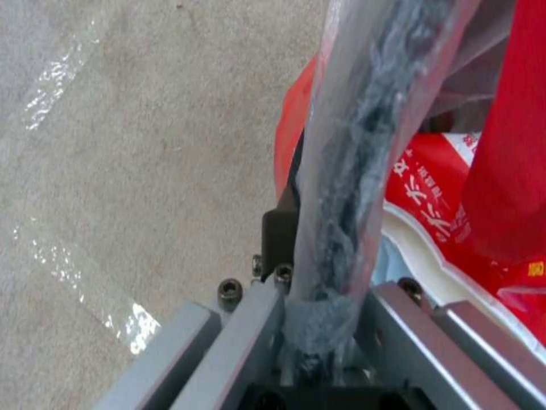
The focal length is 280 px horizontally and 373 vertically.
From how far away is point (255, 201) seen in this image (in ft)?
1.416

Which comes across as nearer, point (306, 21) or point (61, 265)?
point (61, 265)

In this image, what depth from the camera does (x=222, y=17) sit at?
463 millimetres

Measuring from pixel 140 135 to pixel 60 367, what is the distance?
0.269m

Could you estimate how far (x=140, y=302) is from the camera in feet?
1.313

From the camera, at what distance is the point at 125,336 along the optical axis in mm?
393

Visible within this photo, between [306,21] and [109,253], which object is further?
[306,21]

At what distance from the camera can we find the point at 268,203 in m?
0.430

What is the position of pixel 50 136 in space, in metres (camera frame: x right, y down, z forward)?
(-0.333, -0.077, 0.415)

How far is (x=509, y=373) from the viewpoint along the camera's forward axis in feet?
0.214

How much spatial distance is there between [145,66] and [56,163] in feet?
0.568

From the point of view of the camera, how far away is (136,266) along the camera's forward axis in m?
0.406

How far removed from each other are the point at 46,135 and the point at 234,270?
32.2cm

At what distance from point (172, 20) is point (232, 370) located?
489 millimetres

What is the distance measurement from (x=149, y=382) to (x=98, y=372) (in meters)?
0.410

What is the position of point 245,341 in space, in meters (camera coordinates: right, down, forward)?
(-0.007, 0.027, 0.074)

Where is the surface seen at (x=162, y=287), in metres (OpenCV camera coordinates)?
(-0.159, 0.091, 0.405)

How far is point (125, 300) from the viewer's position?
0.399 m

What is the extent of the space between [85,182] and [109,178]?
35mm

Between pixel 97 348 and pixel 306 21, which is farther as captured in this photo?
pixel 306 21

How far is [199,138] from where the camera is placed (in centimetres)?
43.6
